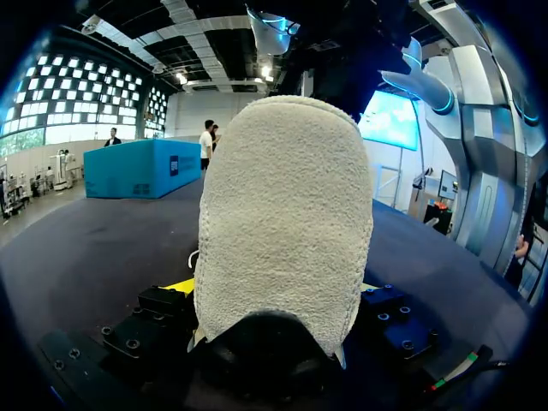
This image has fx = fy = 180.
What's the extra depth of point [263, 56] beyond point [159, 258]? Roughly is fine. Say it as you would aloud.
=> Four thousand eighty-nine millimetres.
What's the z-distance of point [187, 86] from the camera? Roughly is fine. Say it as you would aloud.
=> Five thousand one hundred twenty-four millimetres.
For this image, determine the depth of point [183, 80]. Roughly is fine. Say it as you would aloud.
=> Four thousand six hundred seventy-five millimetres.
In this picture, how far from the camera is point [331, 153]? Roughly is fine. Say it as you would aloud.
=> Fifty-six millimetres.
